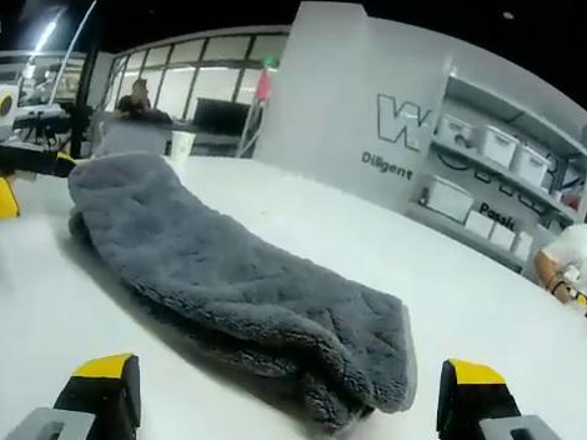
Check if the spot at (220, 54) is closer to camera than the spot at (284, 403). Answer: nope
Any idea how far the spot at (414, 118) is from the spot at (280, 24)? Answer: 2.26 m
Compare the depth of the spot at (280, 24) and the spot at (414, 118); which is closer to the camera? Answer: the spot at (414, 118)
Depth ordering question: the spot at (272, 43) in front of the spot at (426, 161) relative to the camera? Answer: nope
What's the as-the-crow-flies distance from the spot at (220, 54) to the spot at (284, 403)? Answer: 4.55 m
